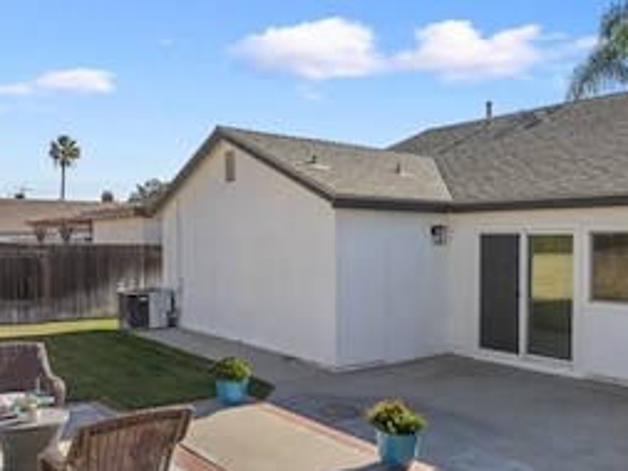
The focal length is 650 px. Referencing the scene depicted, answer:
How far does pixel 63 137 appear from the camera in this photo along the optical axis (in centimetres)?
6565

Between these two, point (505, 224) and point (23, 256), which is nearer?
point (505, 224)

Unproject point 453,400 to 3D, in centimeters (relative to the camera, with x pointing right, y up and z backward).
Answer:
(203, -240, -928)

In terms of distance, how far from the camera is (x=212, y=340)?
46.9 feet

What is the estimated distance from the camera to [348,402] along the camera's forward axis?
9.17 m

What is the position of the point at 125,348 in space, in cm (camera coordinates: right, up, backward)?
(-379, -231, -1328)

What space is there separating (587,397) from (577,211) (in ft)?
9.98

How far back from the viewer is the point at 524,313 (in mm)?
11399

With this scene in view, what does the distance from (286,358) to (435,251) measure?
355 cm

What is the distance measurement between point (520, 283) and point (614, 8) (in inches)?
652

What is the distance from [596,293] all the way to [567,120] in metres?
5.77

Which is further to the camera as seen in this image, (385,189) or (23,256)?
(23,256)

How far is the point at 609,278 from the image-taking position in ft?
33.5

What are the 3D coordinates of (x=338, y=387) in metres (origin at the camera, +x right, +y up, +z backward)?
(0.41, -2.39, -10.06)

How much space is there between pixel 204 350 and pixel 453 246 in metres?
5.36

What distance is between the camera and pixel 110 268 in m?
19.2

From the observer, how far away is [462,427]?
801 cm

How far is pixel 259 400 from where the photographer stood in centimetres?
914

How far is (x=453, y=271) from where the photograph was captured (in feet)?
41.7

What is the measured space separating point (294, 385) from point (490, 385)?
3.09 meters
